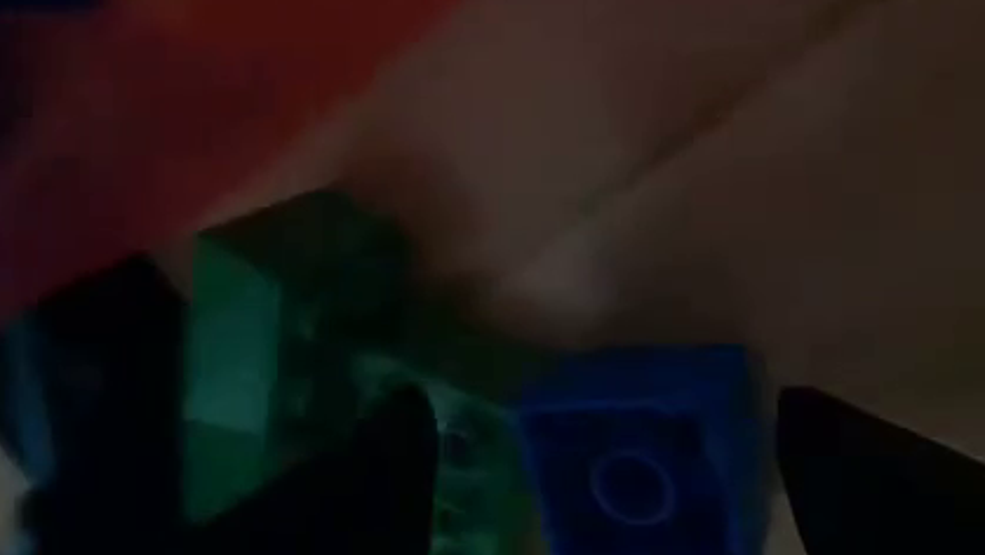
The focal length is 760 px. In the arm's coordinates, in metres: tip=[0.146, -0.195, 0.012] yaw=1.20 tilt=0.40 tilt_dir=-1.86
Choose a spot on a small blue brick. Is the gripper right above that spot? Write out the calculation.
Small blue brick: at (640, 490)
Where the gripper would land: (630, 393)
Gap right in the picture: about 0.002 m
Gap up in the picture: about -0.016 m
Picture right, in the arm's axes = (cos(yaw), sin(yaw)) = (cos(1.20), sin(1.20)) = (0.362, 0.932)
Picture up, in the arm's axes = (-sin(yaw), cos(yaw)) = (-0.932, 0.362)
Move = gap right * picture right + gap up * picture up = 0.002 * (0.362, 0.932) + (-0.016) * (-0.932, 0.362) = (0.016, -0.004) m
Goal = tip + move = (0.146, -0.195) + (0.016, -0.004) = (0.162, -0.199) m
Length of the move = sqrt(0.016^2 + (-0.004)^2) = 0.016 m
Lined up (within 0.02 m)? 0.016 < 0.02, so yes
